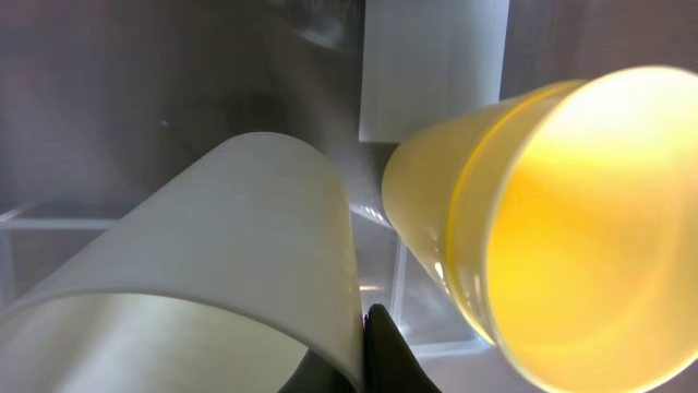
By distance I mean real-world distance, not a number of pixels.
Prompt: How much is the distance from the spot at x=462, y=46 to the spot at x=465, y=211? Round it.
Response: 12cm

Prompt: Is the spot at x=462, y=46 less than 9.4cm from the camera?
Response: no

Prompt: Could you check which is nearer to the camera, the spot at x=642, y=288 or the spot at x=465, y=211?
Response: the spot at x=465, y=211

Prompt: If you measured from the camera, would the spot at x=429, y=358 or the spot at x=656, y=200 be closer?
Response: the spot at x=656, y=200

